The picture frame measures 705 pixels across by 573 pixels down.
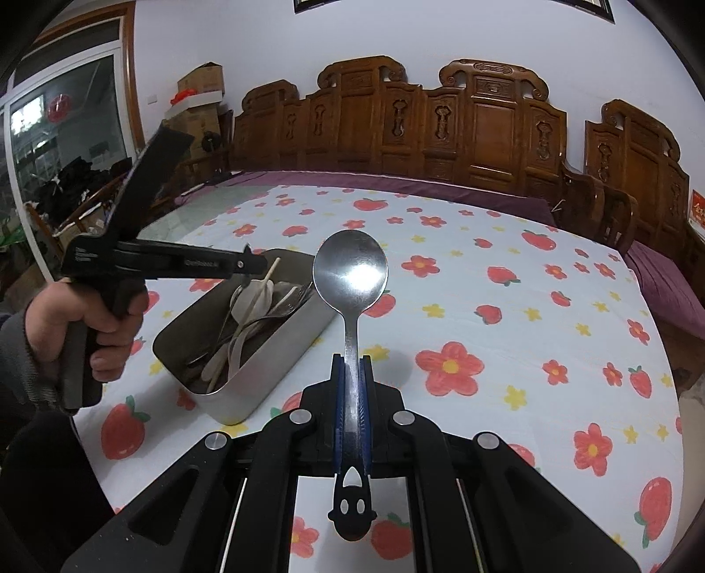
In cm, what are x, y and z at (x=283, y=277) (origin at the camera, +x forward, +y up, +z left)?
(37.2, 2.7, 9.5)

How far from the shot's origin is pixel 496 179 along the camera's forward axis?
3.293 feet

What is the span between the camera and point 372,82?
1.08 m

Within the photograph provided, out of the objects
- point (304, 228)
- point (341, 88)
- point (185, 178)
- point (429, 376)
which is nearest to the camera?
point (429, 376)

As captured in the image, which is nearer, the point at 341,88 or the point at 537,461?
the point at 537,461

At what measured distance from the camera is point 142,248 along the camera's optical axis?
4.83 inches

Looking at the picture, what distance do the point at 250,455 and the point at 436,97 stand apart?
1.42 m

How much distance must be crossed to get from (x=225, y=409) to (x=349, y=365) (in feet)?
0.47

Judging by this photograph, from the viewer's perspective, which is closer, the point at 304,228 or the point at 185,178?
the point at 304,228

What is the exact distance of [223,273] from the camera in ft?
0.56

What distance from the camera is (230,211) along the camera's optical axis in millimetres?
677

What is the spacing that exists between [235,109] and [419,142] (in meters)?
1.50

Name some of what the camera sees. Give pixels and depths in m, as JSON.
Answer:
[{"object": "tray", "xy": [263, 366], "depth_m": 0.221}]

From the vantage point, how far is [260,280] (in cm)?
32.4

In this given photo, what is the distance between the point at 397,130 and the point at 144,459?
1.45 m

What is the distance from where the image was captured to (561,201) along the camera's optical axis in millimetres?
778

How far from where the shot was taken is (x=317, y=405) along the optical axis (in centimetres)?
8.9

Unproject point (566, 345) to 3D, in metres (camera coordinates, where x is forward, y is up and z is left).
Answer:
(0.246, -0.058, -0.259)
